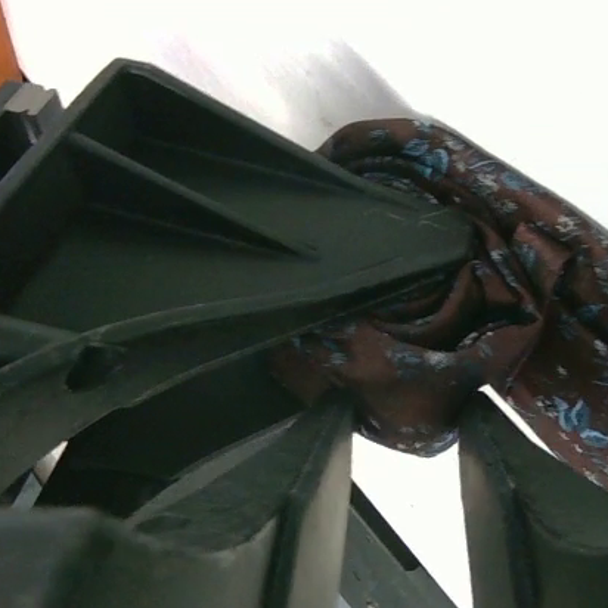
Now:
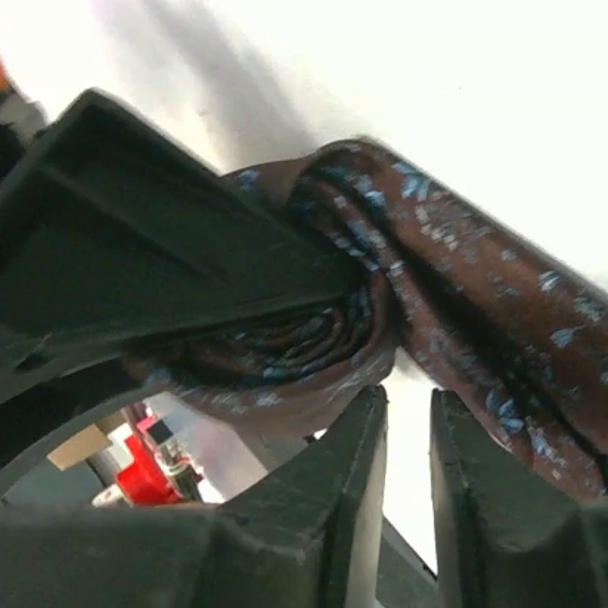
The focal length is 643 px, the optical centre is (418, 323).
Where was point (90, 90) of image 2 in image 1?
moved
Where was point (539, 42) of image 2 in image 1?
out of view
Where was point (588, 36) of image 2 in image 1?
out of view
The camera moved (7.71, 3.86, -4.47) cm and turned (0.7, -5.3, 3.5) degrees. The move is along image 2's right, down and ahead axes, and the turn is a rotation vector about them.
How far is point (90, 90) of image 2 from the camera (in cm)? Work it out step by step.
In image 1: it moved, so can't triangulate
Estimated depth ≈ 15.2 cm
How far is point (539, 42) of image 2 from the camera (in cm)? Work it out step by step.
In image 1: out of view, so can't triangulate
Estimated depth ≈ 10.6 cm
